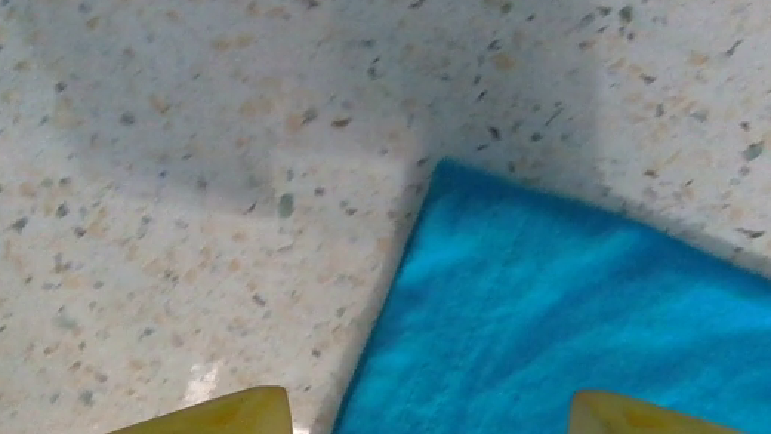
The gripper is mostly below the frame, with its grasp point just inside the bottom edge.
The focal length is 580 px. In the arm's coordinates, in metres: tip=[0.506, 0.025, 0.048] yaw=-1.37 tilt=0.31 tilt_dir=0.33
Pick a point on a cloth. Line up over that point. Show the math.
Cloth: pixel (529, 298)
Where the gripper would land: (433, 343)
Error right in the picture ≈ 0.020 m
Error up in the picture ≈ 0.010 m
Picture right, in the arm's axes = (cos(yaw), sin(yaw)) = (cos(-1.37), sin(-1.37)) = (0.199, -0.980)
Picture up, in the arm's axes = (-sin(yaw), cos(yaw)) = (0.980, 0.199)
Move = error right × picture right + error up × picture up = 0.020 × (0.199, -0.980) + 0.010 × (0.980, 0.199) = (0.014, -0.018) m
Target = tip + move = (0.506, 0.025) + (0.014, -0.018) = (0.520, 0.007) m
Length of the move = √(0.014² + (-0.018)²) = 0.023 m
Lined up already (within 0.02 m)? 0.023 ≥ 0.02, so no
